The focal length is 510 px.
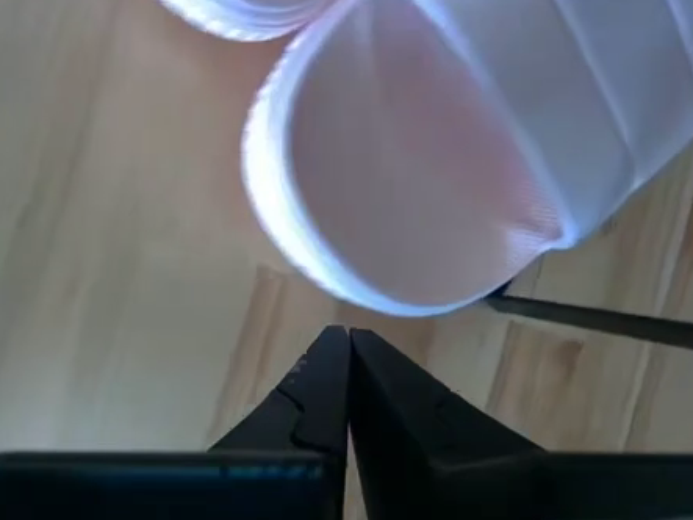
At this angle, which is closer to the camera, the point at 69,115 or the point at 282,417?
the point at 282,417

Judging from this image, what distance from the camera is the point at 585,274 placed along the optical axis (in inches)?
8.36

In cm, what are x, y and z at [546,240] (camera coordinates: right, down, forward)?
(6.0, -0.6, 15.7)

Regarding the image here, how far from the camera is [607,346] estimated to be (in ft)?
0.731

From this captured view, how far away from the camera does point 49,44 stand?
11.4 cm

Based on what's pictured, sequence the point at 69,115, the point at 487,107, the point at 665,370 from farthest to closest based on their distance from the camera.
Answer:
the point at 665,370
the point at 487,107
the point at 69,115

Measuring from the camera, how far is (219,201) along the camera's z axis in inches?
5.39

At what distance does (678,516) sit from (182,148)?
124 mm

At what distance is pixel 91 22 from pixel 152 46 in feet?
0.048

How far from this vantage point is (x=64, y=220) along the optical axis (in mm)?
119

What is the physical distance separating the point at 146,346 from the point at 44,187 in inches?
1.85

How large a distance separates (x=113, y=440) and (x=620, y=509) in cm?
12.5

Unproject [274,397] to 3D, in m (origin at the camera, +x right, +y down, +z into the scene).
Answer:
(-0.010, 0.020, 0.072)

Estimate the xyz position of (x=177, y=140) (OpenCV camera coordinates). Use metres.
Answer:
(-0.044, -0.031, 0.130)

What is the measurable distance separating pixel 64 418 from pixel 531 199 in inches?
5.51

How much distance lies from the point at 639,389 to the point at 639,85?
14.3 centimetres

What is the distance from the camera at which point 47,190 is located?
116mm

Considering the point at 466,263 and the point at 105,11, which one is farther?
the point at 466,263

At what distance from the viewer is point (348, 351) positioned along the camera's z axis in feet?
0.300

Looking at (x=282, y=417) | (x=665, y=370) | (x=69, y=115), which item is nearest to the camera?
(x=282, y=417)

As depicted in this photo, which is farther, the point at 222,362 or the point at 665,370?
the point at 665,370

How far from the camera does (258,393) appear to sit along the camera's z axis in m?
0.146

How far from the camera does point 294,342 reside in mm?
151
